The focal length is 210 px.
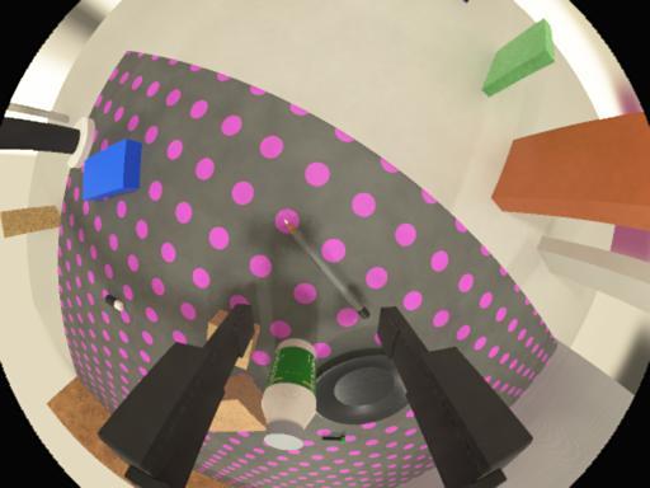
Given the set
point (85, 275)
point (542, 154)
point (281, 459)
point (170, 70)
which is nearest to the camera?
point (170, 70)

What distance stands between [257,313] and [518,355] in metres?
0.466

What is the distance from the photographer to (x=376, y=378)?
0.233m

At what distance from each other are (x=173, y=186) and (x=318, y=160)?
16.3 centimetres

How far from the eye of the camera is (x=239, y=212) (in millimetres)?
199

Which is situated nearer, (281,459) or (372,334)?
(372,334)

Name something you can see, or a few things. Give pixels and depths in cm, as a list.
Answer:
- box [240, 407]: 18.8 cm
- pencil [328, 271]: 20.2 cm
- block [112, 170]: 15.6 cm
- plate [361, 392]: 23.7 cm
- bottle [290, 394]: 14.2 cm
- plug [114, 303]: 20.4 cm

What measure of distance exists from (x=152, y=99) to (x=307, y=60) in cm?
119.9

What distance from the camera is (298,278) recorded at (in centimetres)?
21.2

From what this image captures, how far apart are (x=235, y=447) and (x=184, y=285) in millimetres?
382

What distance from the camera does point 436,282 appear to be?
8.53 inches

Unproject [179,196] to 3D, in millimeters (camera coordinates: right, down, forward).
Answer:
(-159, -52, 194)

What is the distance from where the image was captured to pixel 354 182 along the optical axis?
0.647 ft

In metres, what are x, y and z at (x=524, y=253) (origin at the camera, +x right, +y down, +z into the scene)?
(1.592, 0.076, 1.182)

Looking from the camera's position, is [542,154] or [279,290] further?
[542,154]

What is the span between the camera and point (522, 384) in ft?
0.897

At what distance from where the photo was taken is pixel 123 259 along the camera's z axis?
0.669ft

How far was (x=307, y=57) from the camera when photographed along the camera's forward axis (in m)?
0.944
